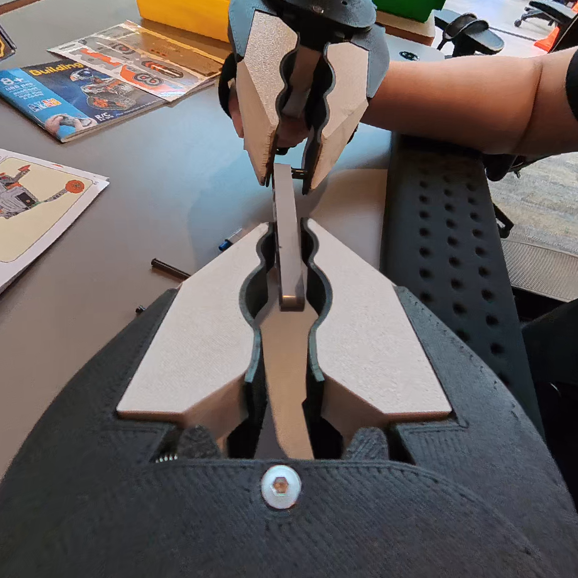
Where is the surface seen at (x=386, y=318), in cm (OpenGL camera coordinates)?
(2.5, -0.7, -8.6)

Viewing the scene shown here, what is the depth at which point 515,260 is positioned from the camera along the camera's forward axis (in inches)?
17.30

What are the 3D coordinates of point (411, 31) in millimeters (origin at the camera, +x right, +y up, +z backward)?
(241, 511, -606)

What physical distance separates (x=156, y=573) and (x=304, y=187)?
13.5cm

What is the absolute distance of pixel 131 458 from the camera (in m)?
0.06

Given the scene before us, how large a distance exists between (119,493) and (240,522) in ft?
0.06

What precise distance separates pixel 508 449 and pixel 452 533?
0.069ft

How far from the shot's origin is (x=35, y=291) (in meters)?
0.21

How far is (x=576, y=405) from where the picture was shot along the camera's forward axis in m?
0.24

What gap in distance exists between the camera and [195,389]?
0.234 ft

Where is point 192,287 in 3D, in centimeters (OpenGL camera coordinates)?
(-2.8, 0.1, -9.7)

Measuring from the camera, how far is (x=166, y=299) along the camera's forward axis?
93mm

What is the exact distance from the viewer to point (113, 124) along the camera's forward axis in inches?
11.90

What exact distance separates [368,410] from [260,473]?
2.4cm

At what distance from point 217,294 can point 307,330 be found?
138mm

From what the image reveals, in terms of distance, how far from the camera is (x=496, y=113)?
31.1 cm

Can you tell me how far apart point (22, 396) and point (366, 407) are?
0.623ft

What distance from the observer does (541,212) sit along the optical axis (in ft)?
5.29
